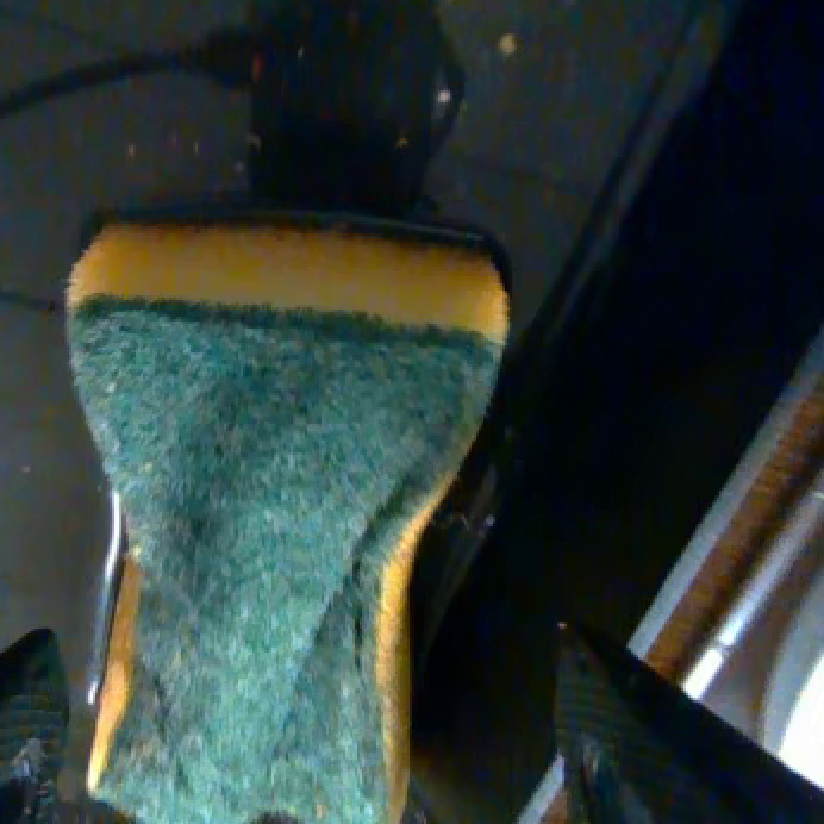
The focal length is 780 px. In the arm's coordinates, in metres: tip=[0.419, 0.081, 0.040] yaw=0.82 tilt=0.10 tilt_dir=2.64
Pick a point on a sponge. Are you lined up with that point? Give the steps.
Sponge: at (265, 515)
Where the gripper would land: (312, 616)
Offset right in the image ≈ -0.005 m
Offset up in the image ≈ 0.016 m
Image right, in the arm's axes = (cos(yaw), sin(yaw)) = (cos(0.82), sin(0.82)) = (0.682, 0.731)
Image up, in the arm's axes = (-sin(yaw), cos(yaw)) = (-0.731, 0.682)
Move = offset right * image right + offset up * image up = -0.005 * (0.682, 0.731) + 0.016 * (-0.731, 0.682) = (-0.015, 0.007) m
Goal = tip + move = (0.419, 0.081) + (-0.015, 0.007) = (0.404, 0.088) m
Distance to move = sqrt((-0.015)^2 + 0.007^2) = 0.017 m
Lined up (within 0.02 m)? 0.017 < 0.02, so yes
